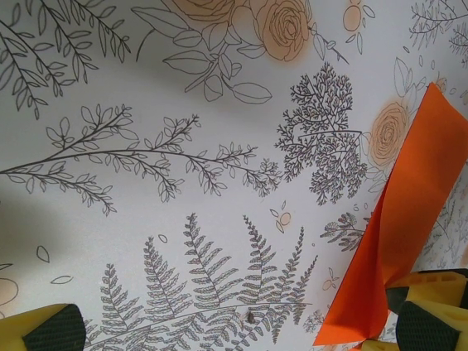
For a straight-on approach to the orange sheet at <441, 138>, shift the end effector 6 inches right and 0 inches up.
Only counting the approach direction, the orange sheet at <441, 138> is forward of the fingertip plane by 7 inches.
